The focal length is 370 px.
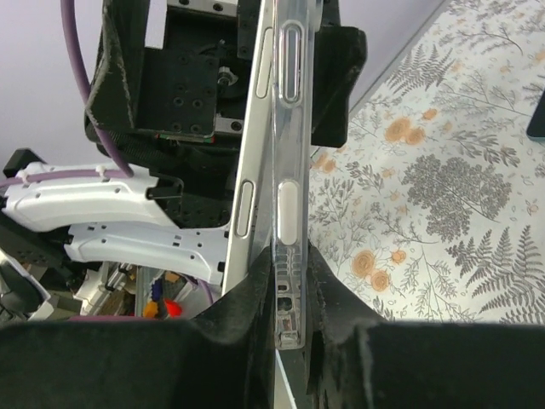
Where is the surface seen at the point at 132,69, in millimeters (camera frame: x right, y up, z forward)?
(-59, 57, 158)

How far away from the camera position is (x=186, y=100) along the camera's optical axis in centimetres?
19.7

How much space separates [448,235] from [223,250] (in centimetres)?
28.0

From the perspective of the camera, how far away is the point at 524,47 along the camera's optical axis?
0.45 meters

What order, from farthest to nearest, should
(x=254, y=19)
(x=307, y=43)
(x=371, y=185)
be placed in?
(x=371, y=185), (x=254, y=19), (x=307, y=43)

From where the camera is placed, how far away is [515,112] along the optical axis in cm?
42.4

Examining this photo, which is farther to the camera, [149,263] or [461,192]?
[149,263]

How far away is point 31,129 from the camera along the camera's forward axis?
654 millimetres

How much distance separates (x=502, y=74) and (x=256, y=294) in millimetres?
512

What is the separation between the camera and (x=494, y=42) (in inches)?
19.44

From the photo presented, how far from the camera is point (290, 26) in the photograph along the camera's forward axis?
0.09 meters

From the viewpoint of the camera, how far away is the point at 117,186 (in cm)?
36.4

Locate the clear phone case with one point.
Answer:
[289,184]

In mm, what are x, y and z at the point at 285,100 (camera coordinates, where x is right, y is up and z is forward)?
(4, 28, 99)

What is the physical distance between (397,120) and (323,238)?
0.728ft

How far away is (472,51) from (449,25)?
0.308 ft

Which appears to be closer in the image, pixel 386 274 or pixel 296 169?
pixel 296 169

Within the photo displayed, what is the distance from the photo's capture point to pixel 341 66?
0.15 meters
